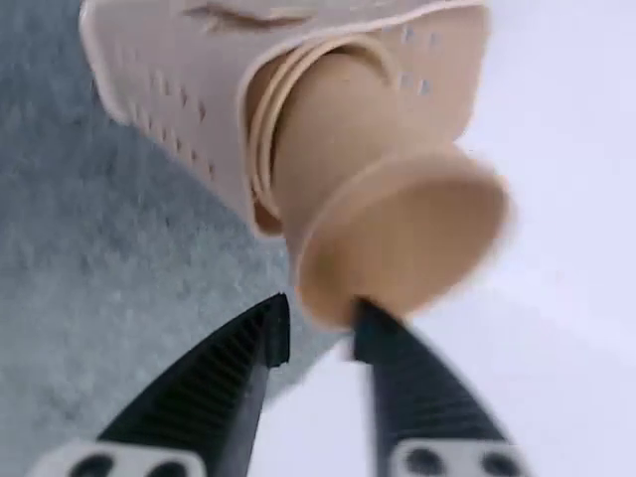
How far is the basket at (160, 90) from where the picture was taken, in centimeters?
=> 20.5 centimeters.
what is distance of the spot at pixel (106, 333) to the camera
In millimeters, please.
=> 333 millimeters.
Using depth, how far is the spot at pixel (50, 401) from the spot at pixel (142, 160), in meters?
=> 0.188 meters.
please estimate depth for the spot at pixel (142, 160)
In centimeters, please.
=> 29.6 centimeters.
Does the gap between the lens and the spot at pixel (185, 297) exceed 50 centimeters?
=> No.
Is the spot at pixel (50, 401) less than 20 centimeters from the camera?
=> No.
